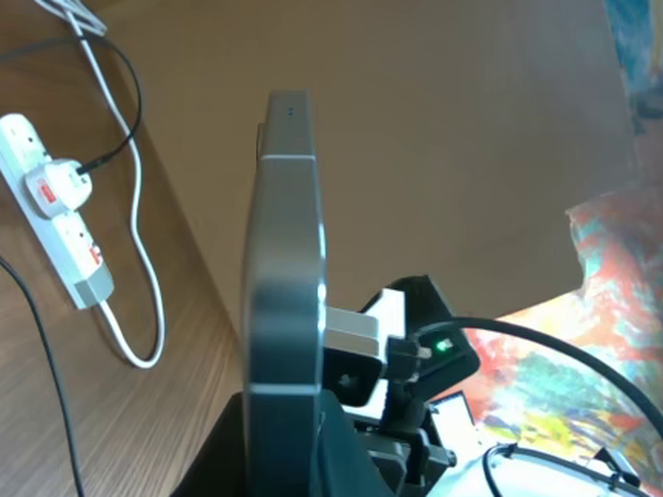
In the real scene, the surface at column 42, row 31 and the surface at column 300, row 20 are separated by 0.391 m, point to point.
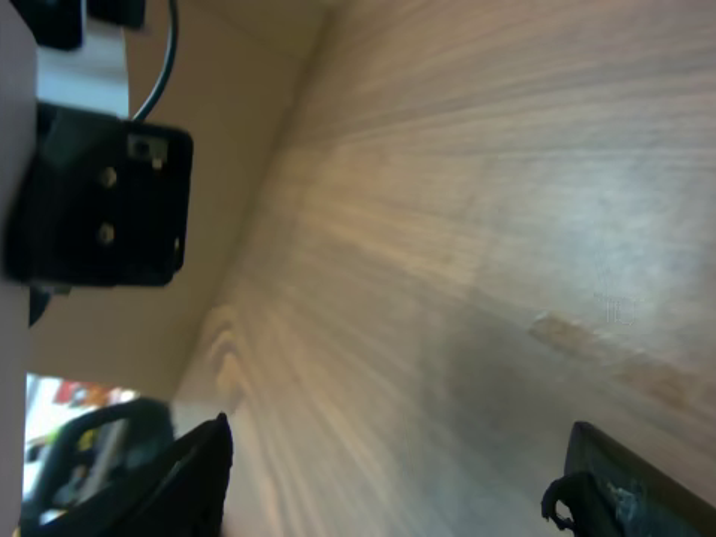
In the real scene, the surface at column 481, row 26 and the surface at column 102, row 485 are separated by 2.027 m, point to point.
